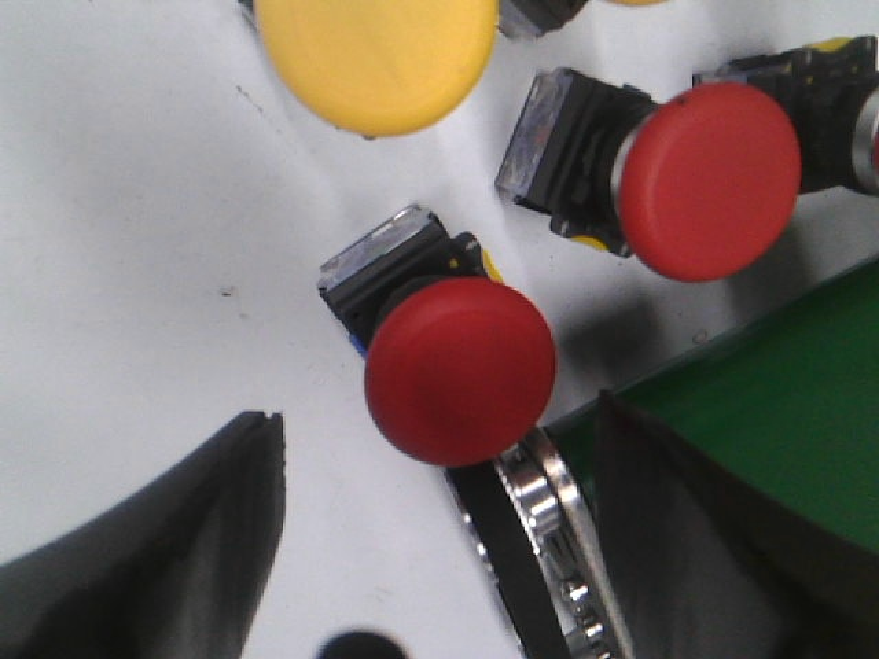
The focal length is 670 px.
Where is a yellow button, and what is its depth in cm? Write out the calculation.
Pixel: (382, 67)
Endpoints: (276, 67), (484, 67)
Span in the image = 484 - 276 = 208 px
Actual span ~ 3.4 cm
Distance from the camera = focal length * actual span / span in the image = 670 * 3.4 / 208 = 11.0 cm
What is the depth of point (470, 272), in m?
0.164
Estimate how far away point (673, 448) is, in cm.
9.9
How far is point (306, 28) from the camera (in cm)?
10.3
